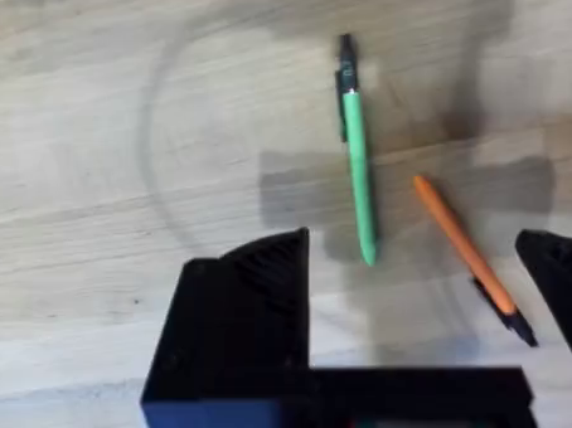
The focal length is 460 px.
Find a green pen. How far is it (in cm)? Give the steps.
Position in the image: (347, 81)
Edges: (342, 36), (367, 263)
Size in pixels = √((367 − 342)² + (263 − 36)²) = 228 px
Physical size ≈ 14.6 cm
Distance = focal length × physical size / size in pixels = 460 × 14.6 / 228 = 29.5 cm
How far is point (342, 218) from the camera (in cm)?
30.8
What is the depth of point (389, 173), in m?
0.30
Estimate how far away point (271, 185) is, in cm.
30.5
